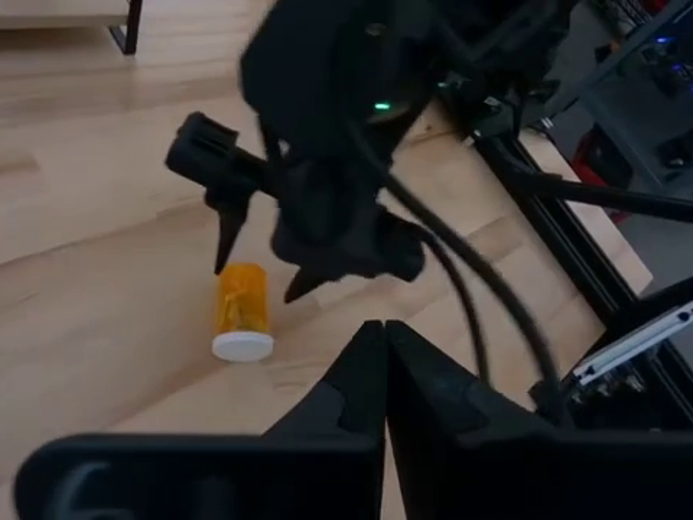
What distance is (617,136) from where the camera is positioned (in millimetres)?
2375

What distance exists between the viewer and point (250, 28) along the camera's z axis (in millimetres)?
560

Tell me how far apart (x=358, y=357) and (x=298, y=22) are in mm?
151

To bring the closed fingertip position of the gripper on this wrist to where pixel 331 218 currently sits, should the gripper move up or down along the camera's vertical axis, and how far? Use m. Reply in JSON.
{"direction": "up", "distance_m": 0.042}

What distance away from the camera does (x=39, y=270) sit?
33.7 centimetres

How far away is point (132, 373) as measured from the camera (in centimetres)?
33.4

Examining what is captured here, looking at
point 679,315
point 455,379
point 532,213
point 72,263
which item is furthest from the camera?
point 532,213

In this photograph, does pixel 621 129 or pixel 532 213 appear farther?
pixel 621 129

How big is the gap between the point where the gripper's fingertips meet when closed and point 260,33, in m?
0.143

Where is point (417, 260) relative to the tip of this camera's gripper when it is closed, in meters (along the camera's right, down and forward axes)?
(0.040, -0.020, 0.216)

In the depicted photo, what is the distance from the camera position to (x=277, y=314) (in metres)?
0.408

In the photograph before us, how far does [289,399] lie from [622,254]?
1.959 feet

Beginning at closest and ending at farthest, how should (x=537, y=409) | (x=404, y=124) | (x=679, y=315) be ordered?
(x=404, y=124)
(x=537, y=409)
(x=679, y=315)

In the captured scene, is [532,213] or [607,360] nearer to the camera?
[607,360]

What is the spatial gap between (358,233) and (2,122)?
0.322 m

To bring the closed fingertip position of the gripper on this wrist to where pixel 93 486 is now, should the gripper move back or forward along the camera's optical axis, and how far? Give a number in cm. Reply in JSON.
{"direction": "back", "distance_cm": 7.5}

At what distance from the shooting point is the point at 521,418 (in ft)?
0.206

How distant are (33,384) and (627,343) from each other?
58.6 centimetres

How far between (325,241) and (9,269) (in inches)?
9.55

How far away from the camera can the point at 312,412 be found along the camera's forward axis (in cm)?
6.4

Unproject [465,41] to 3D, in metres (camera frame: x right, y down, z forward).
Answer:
(0.056, -0.103, 0.220)

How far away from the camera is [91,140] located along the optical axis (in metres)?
0.401

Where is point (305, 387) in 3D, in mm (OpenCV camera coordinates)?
(-34, 107, 389)

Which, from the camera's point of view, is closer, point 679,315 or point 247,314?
point 247,314

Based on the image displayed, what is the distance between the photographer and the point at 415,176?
0.578 m

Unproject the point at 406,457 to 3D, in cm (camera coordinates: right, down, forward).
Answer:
(1.1, 3.6, 8.4)

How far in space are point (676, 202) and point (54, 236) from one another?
0.608 metres
